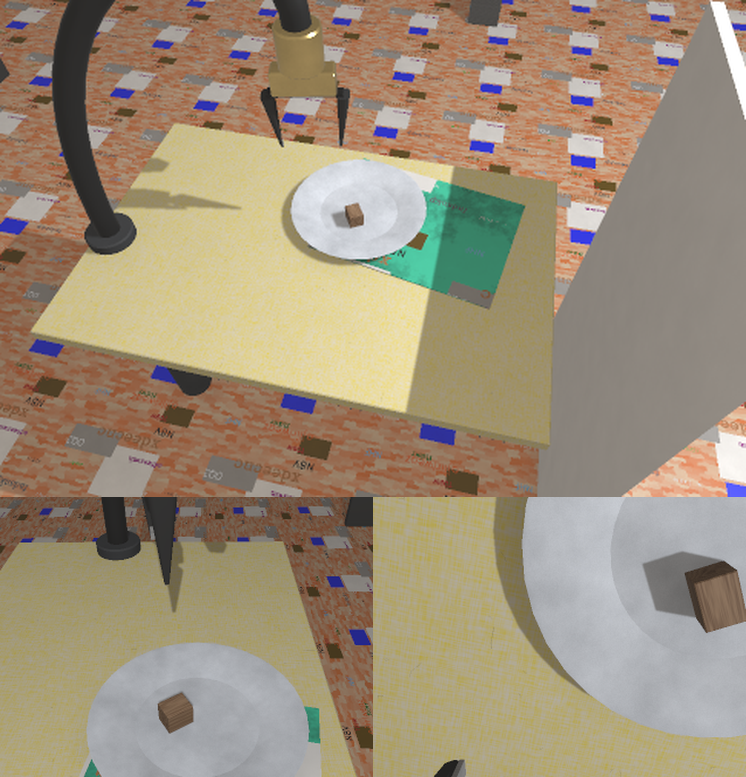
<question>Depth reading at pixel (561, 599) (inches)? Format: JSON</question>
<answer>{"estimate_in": 11.5}</answer>
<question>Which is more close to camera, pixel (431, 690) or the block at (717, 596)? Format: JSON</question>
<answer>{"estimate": "block at (717, 596)"}</answer>
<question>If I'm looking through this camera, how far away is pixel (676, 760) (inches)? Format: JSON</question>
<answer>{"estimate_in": 13.9}</answer>
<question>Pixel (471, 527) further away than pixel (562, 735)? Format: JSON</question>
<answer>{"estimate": false}</answer>
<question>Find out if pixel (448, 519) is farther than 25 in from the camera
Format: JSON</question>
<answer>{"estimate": false}</answer>
